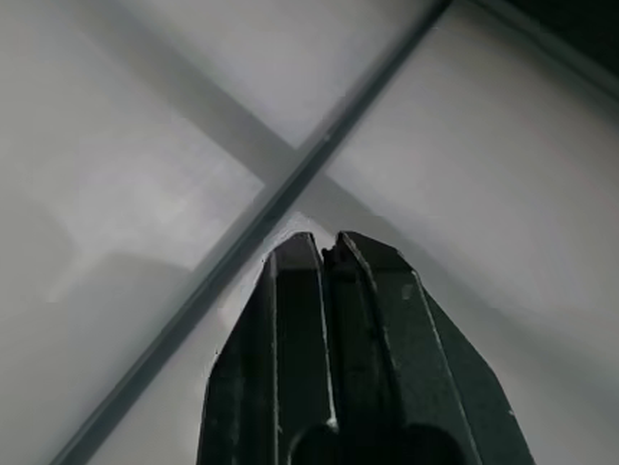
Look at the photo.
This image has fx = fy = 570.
> I'd like the distance from the camera to the spot at pixel x=408, y=321. [inches]
3 inches
> What's the distance to the spot at pixel x=484, y=403 from the camera position in inches?
3 inches
> Is the spot at pixel x=258, y=383 less than 2 inches away from where the picture was taken? Yes or no?
no
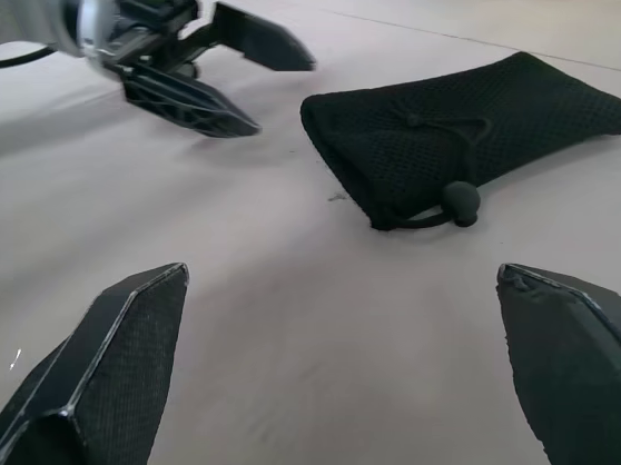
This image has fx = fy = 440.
> I'd like the distance from the camera to the spot at pixel x=574, y=453. [inches]
3 inches
> What's the distance to the spot at pixel x=203, y=176 from the camera position in inches?
9 inches
> Is the spot at pixel x=177, y=98 less than 20 inches away from where the picture was taken? Yes or no?
yes
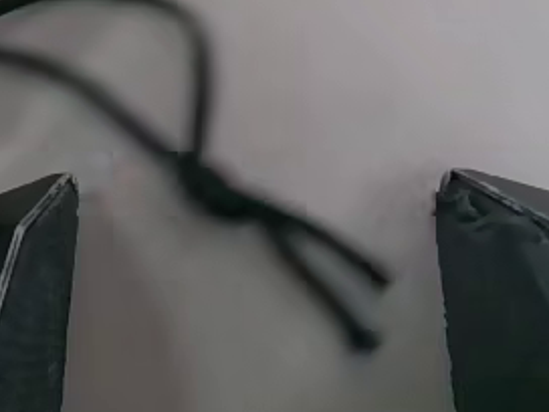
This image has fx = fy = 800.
> I'd like the distance from the camera to the spot at pixel x=156, y=374. [inches]
4 inches
> What's the distance to the spot at pixel x=295, y=209 from the camera position in inches?
4 inches
> Is the spot at pixel x=469, y=219 less than 7 inches away from where the picture was taken? Yes or no?
yes
